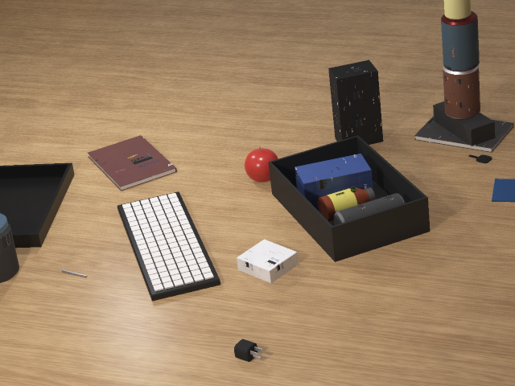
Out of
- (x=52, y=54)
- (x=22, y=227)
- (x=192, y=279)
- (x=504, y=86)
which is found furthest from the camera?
(x=52, y=54)

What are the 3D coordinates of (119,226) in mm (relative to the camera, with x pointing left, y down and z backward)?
(275, 67, -2930)

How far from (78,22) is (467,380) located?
6.131 ft

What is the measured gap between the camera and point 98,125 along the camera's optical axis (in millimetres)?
3334

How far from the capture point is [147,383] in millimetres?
2464

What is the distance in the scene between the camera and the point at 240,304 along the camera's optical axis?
8.665 feet

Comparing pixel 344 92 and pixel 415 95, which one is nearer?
pixel 344 92

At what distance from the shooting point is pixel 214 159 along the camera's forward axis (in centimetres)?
313.2

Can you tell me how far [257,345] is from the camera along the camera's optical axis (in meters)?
2.53

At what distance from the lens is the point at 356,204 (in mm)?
2838

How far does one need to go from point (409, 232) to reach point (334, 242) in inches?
6.15

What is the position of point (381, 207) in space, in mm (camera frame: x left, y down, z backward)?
(-235, 28, -2775)

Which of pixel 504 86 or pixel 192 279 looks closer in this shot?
pixel 192 279

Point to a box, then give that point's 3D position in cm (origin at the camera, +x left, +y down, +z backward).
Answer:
(332, 177), at (-14.7, -3.1, -286.3)

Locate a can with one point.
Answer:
[461,93]

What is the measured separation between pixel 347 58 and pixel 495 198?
76.6 centimetres

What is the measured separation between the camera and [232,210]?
2.94 metres

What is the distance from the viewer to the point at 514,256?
8.791ft

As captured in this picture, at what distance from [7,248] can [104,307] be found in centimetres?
23.6
